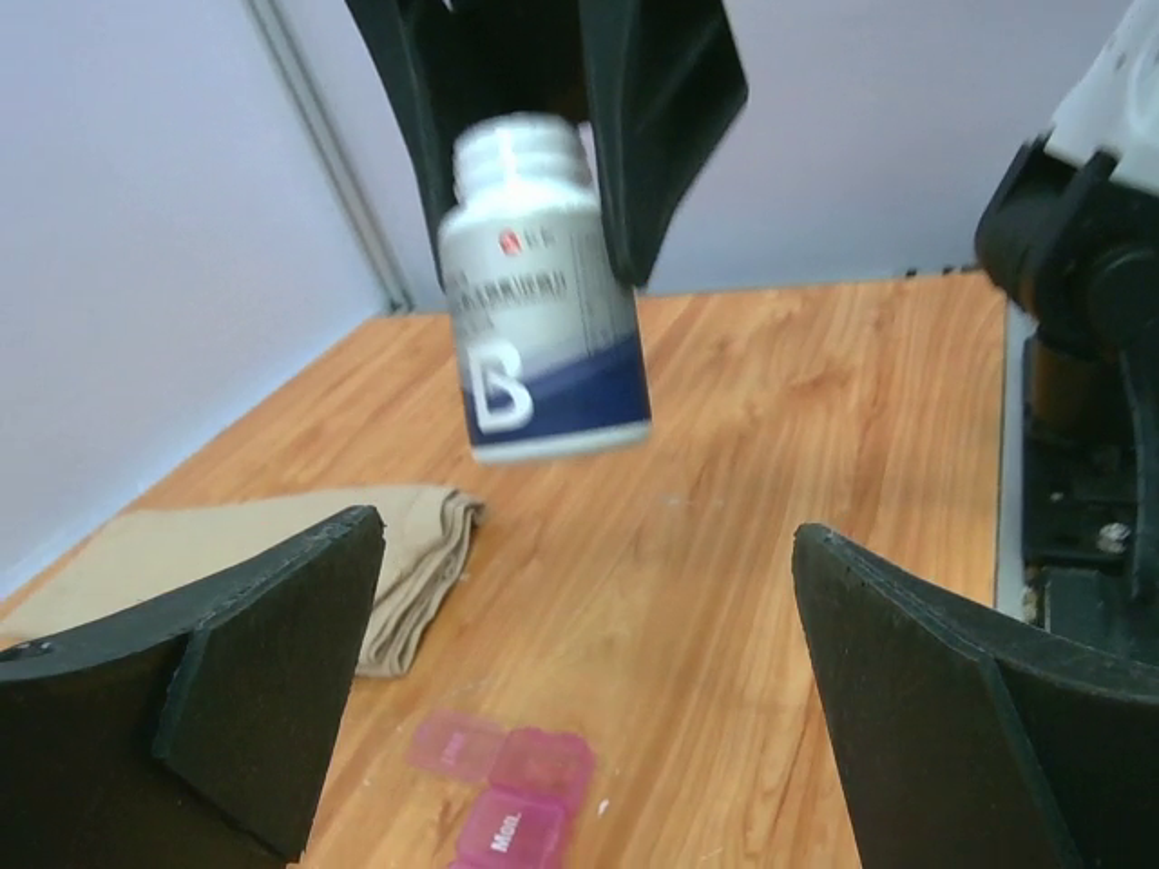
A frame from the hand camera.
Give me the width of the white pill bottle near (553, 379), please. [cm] around 4.2 cm
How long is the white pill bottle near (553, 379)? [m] around 0.085 m
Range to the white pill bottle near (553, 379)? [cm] around 16.9 cm
